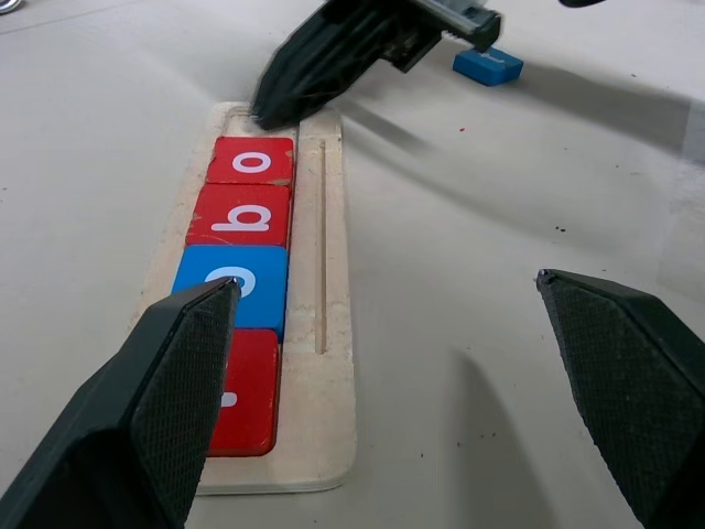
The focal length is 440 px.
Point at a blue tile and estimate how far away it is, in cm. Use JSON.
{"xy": [487, 65], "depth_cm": 24.8}
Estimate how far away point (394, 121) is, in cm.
21.8
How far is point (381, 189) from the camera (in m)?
0.179
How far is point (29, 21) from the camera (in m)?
0.271
